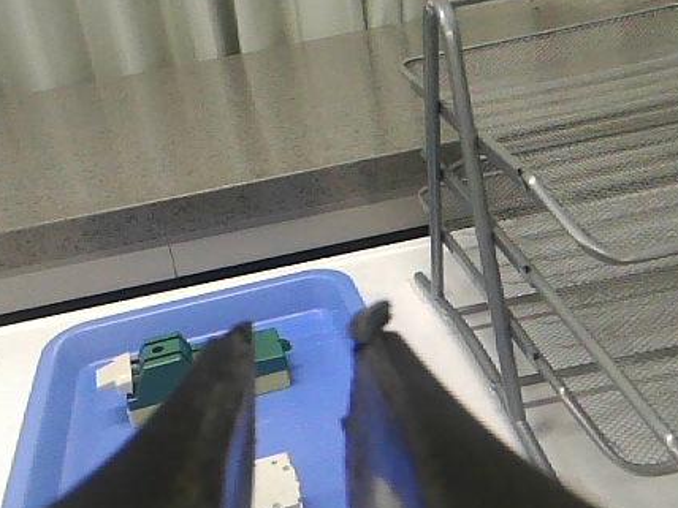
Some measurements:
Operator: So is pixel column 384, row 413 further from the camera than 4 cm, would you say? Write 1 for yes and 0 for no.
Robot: 1
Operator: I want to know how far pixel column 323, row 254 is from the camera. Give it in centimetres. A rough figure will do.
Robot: 78 cm.
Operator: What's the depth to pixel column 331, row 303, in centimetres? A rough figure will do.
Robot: 66 cm.
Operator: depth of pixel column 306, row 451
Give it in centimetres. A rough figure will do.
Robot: 52 cm.
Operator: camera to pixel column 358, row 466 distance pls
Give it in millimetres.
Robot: 110 mm.
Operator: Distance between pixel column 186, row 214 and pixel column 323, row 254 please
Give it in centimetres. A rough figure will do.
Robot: 14 cm.
